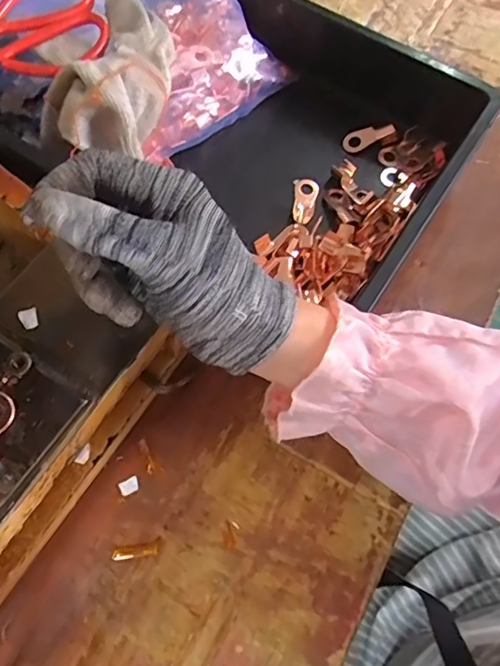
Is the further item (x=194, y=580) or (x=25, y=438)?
(x=194, y=580)

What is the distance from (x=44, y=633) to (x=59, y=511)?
66 mm

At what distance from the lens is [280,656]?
0.318m

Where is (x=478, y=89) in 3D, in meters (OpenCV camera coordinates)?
(0.167, -0.178, 0.388)

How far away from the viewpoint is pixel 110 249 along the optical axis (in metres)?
0.227

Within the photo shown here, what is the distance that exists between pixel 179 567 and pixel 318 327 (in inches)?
6.89

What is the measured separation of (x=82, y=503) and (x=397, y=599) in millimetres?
305

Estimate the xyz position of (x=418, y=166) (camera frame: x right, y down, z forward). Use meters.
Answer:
(0.134, -0.134, 0.427)

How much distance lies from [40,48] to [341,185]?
25.2 cm

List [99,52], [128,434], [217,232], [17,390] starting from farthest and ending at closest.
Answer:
[99,52]
[128,434]
[17,390]
[217,232]

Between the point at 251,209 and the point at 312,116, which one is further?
the point at 312,116

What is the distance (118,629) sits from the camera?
0.320 m

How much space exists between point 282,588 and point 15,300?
23.0 cm

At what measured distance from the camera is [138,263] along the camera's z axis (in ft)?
0.752

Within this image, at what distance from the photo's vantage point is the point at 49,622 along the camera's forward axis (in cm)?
32.1

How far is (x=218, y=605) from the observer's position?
32.7cm

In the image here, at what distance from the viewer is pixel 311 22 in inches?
16.82

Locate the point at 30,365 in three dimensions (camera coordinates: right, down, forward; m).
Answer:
(-0.113, 0.017, 0.277)

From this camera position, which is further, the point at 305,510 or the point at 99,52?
the point at 99,52

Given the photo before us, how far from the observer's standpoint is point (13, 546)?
32.0cm

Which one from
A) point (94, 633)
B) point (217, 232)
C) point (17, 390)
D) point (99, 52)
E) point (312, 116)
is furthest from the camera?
point (312, 116)

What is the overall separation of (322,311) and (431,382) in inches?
2.59

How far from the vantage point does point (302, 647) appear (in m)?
0.320
